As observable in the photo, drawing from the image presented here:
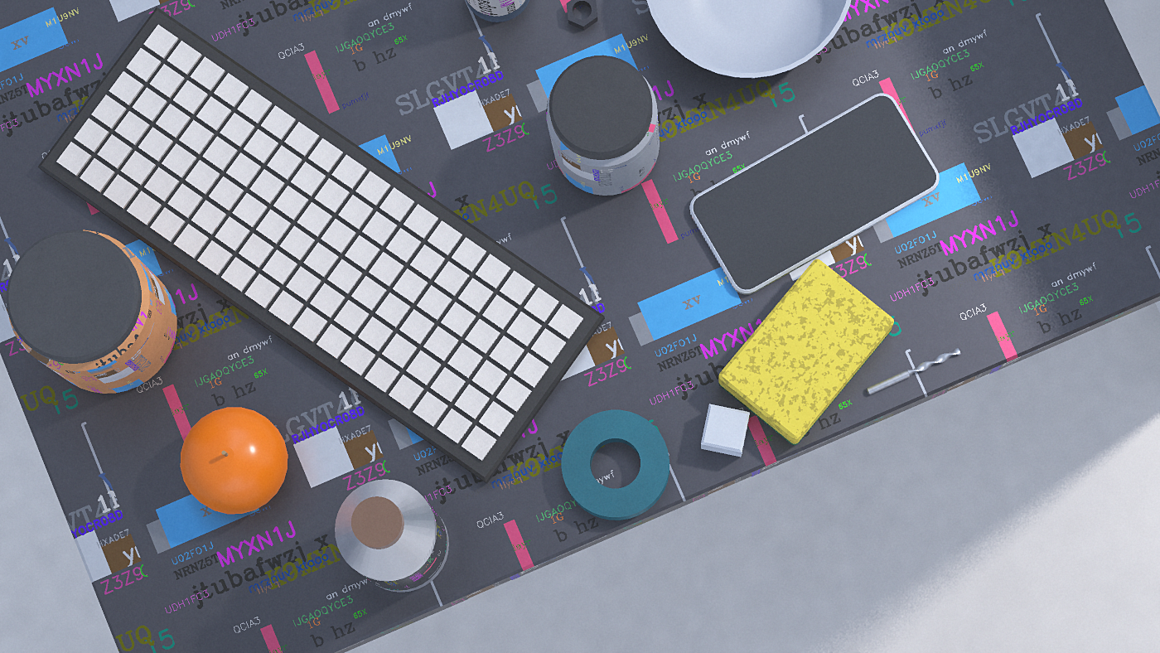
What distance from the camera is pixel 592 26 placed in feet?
6.348

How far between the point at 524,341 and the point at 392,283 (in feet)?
0.306

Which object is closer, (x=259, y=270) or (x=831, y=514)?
(x=259, y=270)

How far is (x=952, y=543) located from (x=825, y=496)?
11.6cm

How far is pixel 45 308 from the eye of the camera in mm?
1795

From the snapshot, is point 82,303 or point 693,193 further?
point 693,193

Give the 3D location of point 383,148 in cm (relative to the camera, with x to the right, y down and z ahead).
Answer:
(-12.8, -11.5, 192.7)

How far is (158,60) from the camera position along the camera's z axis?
1.926m

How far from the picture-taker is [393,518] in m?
1.741

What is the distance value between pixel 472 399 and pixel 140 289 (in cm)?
22.4

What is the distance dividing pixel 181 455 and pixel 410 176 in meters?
0.236

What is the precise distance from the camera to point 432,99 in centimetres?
193.1

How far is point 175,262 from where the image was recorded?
190.8 centimetres

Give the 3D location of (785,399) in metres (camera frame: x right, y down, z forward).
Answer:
(0.129, 0.045, 1.856)

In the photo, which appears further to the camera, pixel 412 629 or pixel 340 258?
pixel 412 629

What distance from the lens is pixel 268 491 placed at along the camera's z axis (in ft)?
6.075

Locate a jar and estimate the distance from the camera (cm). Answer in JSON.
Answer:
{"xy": [603, 125], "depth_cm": 181.0}

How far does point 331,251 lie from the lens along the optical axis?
1903mm
